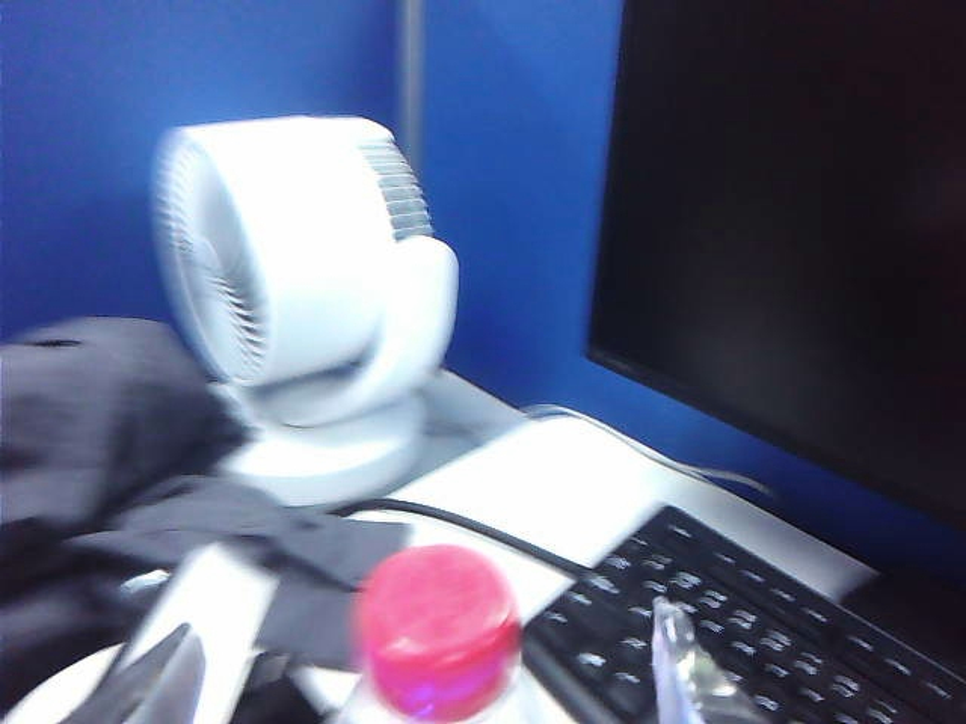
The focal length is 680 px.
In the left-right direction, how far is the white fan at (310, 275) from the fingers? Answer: left 0.123 metres
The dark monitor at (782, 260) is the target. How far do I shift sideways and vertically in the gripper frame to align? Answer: right 0.144 metres, down 0.051 metres
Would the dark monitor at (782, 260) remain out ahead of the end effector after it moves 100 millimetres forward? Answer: yes
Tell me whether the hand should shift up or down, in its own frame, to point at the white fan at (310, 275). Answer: down
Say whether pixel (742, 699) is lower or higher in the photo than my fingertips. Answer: lower
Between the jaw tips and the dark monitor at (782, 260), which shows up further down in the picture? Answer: the jaw tips
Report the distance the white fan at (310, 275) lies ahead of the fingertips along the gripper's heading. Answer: roughly 0.366 metres
